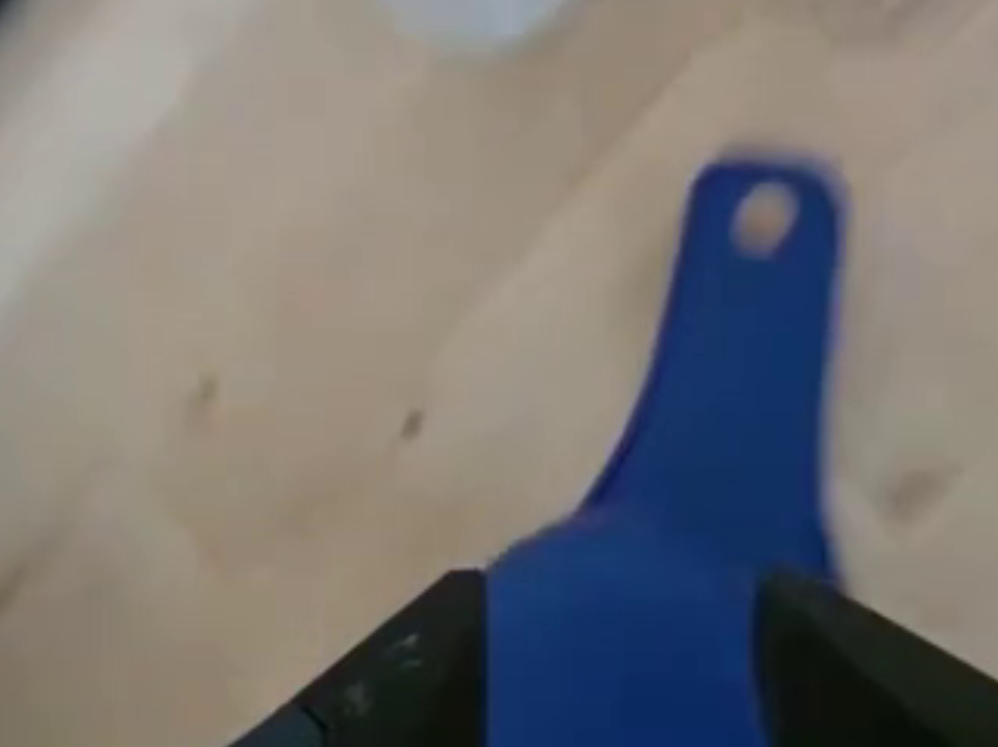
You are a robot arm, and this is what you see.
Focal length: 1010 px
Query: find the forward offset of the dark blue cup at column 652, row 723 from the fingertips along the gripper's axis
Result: Still 3.6 cm.
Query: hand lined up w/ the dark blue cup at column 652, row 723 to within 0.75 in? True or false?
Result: False
